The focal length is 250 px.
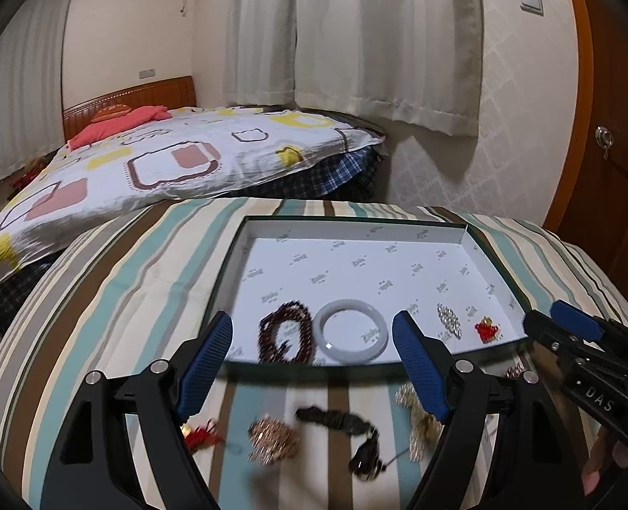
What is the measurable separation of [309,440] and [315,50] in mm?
1242

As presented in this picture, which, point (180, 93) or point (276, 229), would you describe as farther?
point (180, 93)

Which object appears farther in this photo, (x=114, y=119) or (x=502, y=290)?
(x=114, y=119)

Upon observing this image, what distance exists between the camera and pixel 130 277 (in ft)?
0.858

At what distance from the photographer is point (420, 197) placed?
0.949 metres

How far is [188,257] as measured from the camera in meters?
0.300

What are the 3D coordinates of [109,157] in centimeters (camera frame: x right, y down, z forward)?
(-67.9, -31.9, 58.8)

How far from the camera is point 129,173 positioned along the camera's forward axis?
19.25 inches

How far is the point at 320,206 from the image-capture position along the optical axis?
0.443m

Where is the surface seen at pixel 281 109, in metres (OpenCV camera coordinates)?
(-0.172, -0.782, 1.196)

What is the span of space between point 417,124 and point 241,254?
0.807m

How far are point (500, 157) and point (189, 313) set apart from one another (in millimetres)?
942

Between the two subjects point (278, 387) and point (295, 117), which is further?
point (295, 117)

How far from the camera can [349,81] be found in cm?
79.7

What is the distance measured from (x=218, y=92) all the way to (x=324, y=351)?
2280 mm

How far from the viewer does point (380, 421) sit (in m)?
0.157

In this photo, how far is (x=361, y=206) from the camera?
465mm

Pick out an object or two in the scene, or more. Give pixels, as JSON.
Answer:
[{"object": "dark tasselled strand", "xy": [338, 421]}, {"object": "white bangle", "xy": [350, 334]}]
